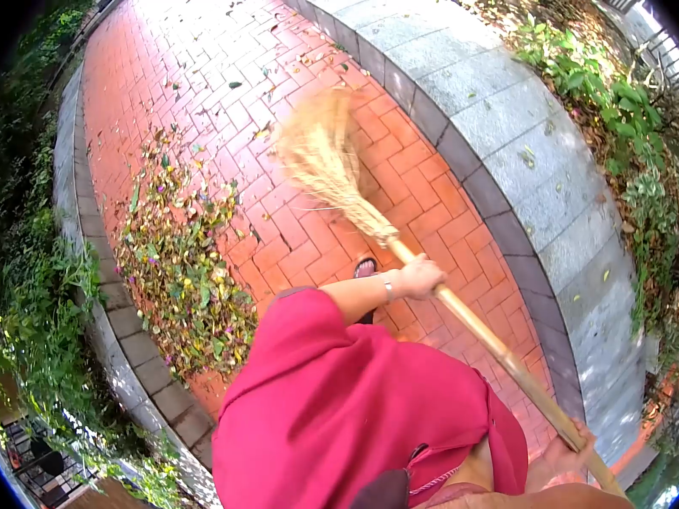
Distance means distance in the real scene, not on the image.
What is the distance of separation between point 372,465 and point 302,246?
1.084 m

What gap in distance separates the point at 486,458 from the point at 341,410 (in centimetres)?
16.6

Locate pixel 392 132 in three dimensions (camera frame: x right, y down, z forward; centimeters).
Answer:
(24.2, -57.0, 111.0)

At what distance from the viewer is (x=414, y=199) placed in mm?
1114

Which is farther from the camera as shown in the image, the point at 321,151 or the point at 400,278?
the point at 321,151

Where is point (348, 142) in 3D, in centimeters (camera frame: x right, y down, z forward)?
(3.2, -43.1, 94.6)

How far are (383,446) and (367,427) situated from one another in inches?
0.75

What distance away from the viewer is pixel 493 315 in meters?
1.121

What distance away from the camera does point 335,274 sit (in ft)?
3.829

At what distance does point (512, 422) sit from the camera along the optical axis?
203mm

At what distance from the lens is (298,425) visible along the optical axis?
0.137 m

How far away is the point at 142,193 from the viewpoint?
1.313 metres

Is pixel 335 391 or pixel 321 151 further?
pixel 321 151

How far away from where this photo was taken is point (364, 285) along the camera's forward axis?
0.412 metres

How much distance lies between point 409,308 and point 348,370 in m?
1.016

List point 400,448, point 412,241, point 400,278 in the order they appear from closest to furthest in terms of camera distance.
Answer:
point 400,448 → point 400,278 → point 412,241

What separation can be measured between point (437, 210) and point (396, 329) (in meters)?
0.582

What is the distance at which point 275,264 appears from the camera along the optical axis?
1.196 m

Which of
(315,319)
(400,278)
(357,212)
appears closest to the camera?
(315,319)

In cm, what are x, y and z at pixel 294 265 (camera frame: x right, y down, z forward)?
(-20.3, 5.0, 117.8)

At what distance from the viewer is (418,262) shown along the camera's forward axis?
496 millimetres

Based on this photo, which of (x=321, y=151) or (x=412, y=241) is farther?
(x=412, y=241)

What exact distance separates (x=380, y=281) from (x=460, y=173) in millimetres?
871
